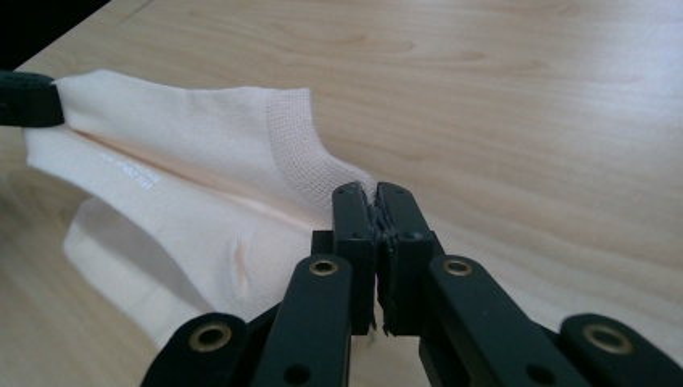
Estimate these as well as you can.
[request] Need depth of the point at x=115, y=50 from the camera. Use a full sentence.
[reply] The estimated depth of the point at x=115, y=50 from the camera is 14.2 in.
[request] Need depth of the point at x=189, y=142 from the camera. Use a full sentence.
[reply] The estimated depth of the point at x=189, y=142 from the camera is 5.9 in.
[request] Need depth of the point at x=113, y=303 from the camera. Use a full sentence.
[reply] The estimated depth of the point at x=113, y=303 from the camera is 7.4 in.
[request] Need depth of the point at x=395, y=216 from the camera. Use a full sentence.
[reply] The estimated depth of the point at x=395, y=216 from the camera is 3.3 in.
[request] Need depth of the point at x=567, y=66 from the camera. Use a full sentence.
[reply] The estimated depth of the point at x=567, y=66 from the camera is 8.2 in.
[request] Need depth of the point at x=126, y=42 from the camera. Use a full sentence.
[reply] The estimated depth of the point at x=126, y=42 from the camera is 14.4 in.
